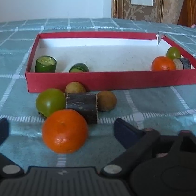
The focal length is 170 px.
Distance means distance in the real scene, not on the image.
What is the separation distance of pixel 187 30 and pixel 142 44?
0.448 m

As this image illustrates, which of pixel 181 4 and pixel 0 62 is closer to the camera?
pixel 0 62

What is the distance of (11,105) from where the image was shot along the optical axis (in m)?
0.212

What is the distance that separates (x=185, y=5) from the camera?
3.451 ft

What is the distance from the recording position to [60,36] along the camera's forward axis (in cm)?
37.2

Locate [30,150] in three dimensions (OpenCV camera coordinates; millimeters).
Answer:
(-67, 55, 161)

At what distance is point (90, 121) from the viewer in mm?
186

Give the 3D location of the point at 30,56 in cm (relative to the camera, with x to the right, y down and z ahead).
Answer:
(-10.9, -6.8, 26.2)

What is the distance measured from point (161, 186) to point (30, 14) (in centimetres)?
95.1

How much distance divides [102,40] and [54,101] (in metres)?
0.261

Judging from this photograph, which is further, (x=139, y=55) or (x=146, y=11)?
(x=146, y=11)

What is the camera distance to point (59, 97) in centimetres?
19.0

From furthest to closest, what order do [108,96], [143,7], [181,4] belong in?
1. [181,4]
2. [143,7]
3. [108,96]

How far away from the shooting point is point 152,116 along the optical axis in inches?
8.66

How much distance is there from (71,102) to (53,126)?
43mm

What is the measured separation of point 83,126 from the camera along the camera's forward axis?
0.162m

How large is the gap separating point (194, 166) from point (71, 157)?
123 millimetres

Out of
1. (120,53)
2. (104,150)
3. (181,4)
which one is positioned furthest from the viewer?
(181,4)

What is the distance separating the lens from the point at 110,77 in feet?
0.792

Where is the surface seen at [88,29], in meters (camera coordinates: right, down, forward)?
(-0.025, -0.223, 0.534)

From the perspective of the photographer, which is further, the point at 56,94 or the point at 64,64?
the point at 64,64

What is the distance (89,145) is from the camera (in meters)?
0.176

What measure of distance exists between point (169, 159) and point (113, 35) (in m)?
0.374
